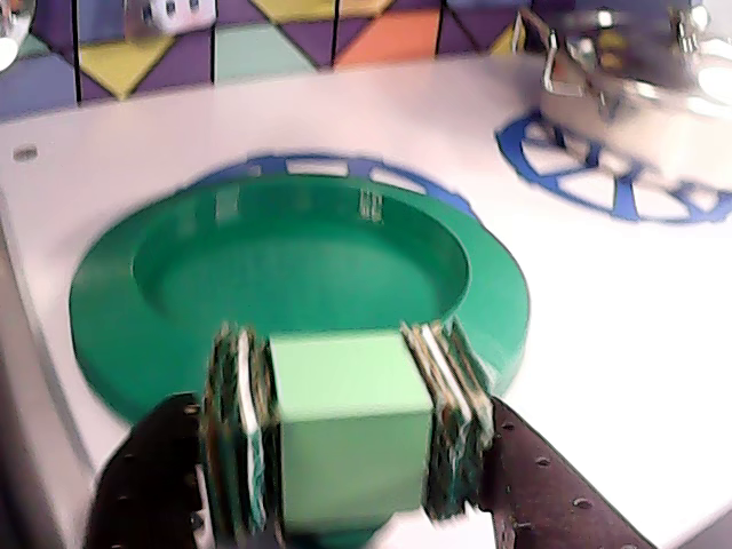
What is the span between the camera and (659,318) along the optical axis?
0.721 ft

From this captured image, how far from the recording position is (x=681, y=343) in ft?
0.693

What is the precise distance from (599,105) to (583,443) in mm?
150

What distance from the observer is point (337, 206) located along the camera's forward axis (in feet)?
0.750

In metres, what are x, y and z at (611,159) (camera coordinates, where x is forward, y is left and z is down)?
(0.288, -0.085, -0.043)

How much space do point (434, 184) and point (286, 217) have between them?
66 mm

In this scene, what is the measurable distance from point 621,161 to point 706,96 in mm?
39

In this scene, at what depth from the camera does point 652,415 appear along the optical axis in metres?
0.185

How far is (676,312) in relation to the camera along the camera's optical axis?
0.223m

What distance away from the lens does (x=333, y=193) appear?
0.228 metres

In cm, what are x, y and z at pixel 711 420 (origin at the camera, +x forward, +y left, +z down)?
(18.6, -8.1, 3.8)

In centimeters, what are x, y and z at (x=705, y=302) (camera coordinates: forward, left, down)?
(23.0, -9.8, 1.0)

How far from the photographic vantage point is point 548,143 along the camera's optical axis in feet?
1.024

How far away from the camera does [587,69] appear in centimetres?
27.5

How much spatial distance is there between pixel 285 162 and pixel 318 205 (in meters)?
0.050

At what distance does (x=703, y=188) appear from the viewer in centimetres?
27.9

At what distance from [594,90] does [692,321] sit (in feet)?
0.331

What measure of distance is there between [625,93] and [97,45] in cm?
20.2
